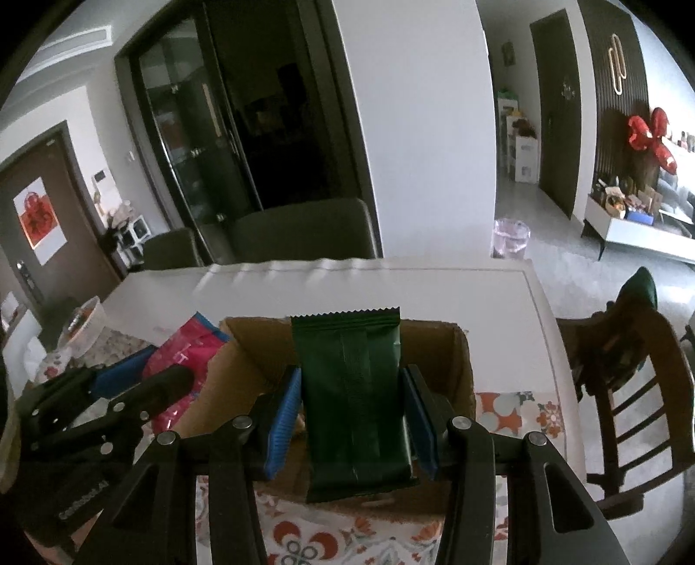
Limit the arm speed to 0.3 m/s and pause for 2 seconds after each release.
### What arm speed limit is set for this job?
0.3 m/s

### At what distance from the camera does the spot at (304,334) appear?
It's about 4.6 in away.

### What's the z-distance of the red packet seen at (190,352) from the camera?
Approximately 5.2 in.

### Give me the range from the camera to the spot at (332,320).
It's 4.7 in away.

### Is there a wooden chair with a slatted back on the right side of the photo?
Yes, there is.

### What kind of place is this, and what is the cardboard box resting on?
It is a room in a home, and the box rests on a table with a white top and a patterned cloth.

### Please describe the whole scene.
Black gripper jaws with blue pads hold a dark green packet over an open cardboard box on a table, and another gripper on the left is by a pinkish-red packet. Chairs stand around the table. Behind it are a dark-framed glass cabinet, a white wall, doors and a low white cabinet with red balloon-like decorations above it.

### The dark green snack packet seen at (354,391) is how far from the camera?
Somewhere near 4.3 in.

